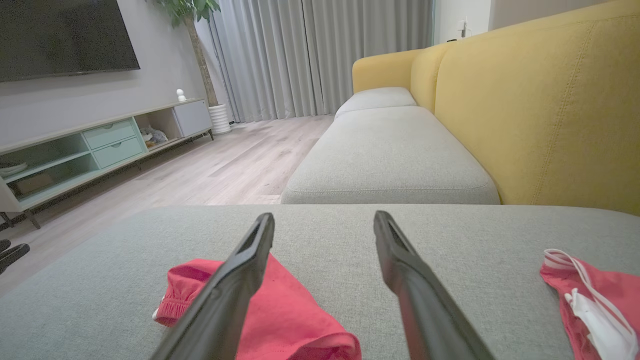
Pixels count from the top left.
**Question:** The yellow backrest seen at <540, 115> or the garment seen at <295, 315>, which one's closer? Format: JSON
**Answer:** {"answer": "garment"}

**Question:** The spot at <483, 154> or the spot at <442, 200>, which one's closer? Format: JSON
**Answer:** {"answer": "spot at <442, 200>"}

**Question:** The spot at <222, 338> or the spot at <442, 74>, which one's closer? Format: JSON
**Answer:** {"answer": "spot at <222, 338>"}

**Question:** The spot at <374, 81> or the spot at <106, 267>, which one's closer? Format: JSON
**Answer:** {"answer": "spot at <106, 267>"}

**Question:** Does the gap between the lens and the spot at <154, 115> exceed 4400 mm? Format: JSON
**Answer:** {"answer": false}

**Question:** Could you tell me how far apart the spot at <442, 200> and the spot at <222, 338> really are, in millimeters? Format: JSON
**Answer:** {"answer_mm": 611}

